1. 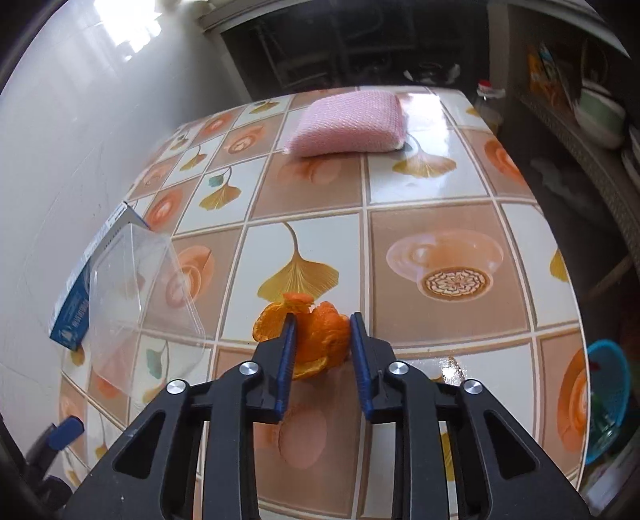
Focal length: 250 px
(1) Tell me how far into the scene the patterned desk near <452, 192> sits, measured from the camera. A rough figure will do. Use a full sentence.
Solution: In this image, the depth of the patterned desk near <452, 192> is roughly 16 centimetres.
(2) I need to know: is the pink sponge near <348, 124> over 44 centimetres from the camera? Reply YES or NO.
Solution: NO
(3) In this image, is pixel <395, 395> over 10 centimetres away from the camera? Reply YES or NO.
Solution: NO
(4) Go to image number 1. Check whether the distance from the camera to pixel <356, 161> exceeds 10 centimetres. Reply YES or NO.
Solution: YES
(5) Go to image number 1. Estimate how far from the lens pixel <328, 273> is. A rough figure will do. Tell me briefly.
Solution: The z-distance from the camera to pixel <328, 273> is 15 centimetres.
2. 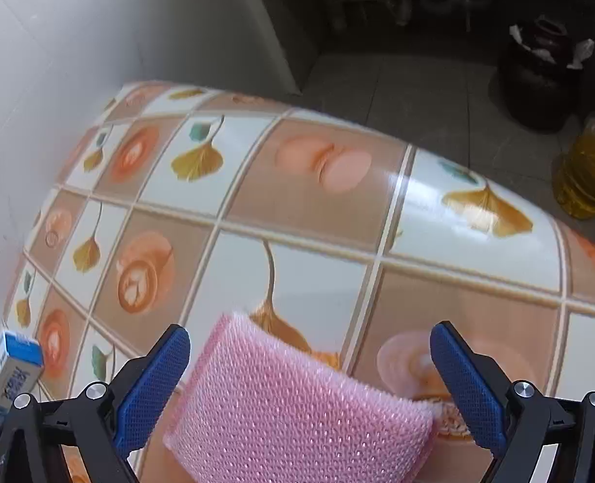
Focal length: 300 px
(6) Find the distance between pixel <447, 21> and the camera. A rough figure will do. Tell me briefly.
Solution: The distance between the lens and pixel <447, 21> is 75 centimetres.
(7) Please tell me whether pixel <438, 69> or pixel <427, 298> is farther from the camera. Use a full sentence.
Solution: Ranking pixel <438, 69> and pixel <427, 298> by depth, the farther comes out as pixel <438, 69>.
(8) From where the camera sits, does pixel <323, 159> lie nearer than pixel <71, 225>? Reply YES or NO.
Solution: YES
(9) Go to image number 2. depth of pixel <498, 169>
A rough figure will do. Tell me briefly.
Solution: In camera coordinates, pixel <498, 169> has a depth of 62 centimetres.
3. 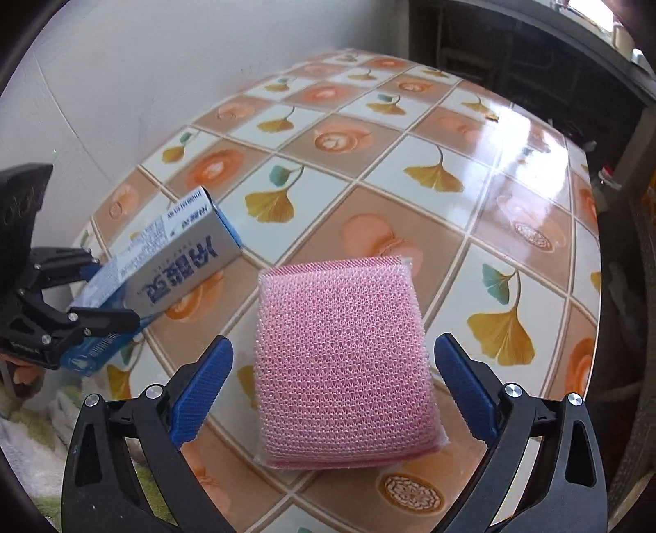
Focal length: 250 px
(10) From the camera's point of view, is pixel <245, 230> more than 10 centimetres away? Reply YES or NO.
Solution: YES
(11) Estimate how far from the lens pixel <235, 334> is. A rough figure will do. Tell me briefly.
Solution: Pixel <235, 334> has a depth from the camera of 17 centimetres.
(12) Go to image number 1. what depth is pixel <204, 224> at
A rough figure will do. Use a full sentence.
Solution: By my estimate, pixel <204, 224> is 21 centimetres from the camera.
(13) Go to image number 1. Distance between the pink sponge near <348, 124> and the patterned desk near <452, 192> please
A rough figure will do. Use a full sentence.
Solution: The pink sponge near <348, 124> and the patterned desk near <452, 192> sit about 10 centimetres from each other.
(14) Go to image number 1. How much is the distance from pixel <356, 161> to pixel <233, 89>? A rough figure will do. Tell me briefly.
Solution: The distance of pixel <356, 161> from pixel <233, 89> is about 96 centimetres.
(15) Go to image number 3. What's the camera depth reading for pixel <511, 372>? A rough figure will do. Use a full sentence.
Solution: The estimated depth of pixel <511, 372> from the camera is 13 centimetres.
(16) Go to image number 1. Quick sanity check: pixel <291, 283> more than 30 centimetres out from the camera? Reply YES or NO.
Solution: NO
